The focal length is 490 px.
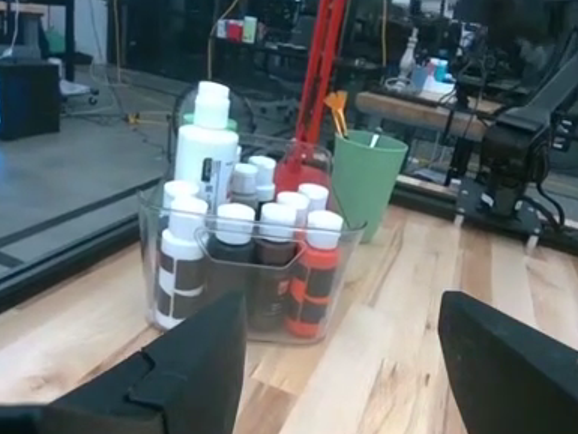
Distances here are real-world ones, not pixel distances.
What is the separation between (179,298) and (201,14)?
4.66 metres

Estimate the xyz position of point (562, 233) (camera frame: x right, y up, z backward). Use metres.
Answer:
(0.396, -0.024, -0.683)

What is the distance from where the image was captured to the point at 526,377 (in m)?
0.07

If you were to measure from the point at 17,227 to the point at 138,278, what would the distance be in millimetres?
2128

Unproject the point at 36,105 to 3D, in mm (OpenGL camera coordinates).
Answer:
(-1786, 788, -3532)

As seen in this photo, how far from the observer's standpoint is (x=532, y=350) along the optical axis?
0.07m

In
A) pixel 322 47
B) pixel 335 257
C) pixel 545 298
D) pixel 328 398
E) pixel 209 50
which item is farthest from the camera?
pixel 209 50

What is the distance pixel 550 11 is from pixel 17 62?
3.70 metres

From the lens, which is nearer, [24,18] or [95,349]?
[95,349]

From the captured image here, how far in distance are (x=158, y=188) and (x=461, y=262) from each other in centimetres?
38.2

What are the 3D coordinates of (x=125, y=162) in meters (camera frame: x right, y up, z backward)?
(-1.094, 0.362, -3.321)

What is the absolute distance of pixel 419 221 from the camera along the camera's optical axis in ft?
2.29

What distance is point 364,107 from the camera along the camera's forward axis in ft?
6.95

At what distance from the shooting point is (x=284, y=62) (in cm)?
410.9

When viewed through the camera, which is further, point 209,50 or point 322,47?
point 209,50

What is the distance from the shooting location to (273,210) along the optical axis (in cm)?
35.7

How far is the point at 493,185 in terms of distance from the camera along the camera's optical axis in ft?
2.32

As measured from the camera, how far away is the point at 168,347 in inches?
2.93

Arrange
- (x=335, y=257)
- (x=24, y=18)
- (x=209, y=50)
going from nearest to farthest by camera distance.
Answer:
(x=335, y=257), (x=24, y=18), (x=209, y=50)

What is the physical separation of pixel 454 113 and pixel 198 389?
2032 millimetres

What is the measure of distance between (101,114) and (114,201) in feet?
6.21

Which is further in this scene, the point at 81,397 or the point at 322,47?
the point at 322,47

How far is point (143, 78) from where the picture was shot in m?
4.76
